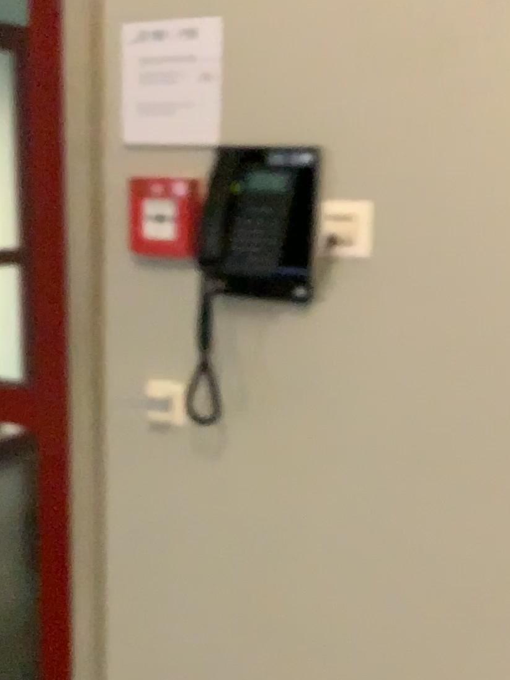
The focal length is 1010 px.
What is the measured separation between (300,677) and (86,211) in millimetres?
956

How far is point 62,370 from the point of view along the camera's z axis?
2018 millimetres

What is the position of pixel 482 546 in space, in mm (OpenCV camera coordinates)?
(361, 330, 1613)

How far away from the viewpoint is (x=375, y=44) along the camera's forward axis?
1.60 metres

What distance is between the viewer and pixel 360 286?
1.67m

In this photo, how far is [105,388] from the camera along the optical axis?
6.42ft

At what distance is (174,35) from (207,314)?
19.0 inches

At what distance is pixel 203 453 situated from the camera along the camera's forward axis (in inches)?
73.7

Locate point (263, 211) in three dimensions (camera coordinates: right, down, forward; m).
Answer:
(0.01, -0.20, 1.63)

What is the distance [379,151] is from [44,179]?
0.68 meters

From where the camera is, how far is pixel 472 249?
1.56 metres

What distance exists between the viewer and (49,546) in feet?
6.85

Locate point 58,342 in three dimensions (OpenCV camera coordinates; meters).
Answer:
(-0.40, 0.00, 2.03)

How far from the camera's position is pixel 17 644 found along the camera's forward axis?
333 cm

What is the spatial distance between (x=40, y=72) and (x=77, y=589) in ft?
3.36

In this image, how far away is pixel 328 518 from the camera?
5.75 feet
